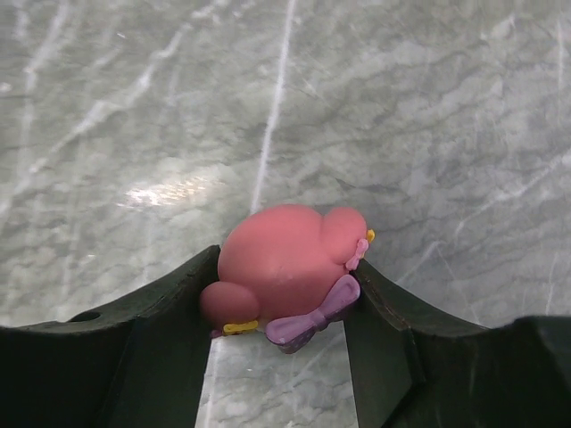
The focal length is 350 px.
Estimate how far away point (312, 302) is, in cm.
11.2
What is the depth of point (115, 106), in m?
0.153
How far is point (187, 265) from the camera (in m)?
0.119
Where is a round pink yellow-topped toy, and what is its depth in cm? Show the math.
Position in the image: (286, 284)
Endpoints: (270, 341), (301, 205)
Span in pixels = √((301 − 270)² + (341 − 205)²) = 139 px
Actual span ≈ 4.7 cm
Depth = focal length × actual span ÷ span in pixels = 350 × 4.7 ÷ 139 = 11.8 cm
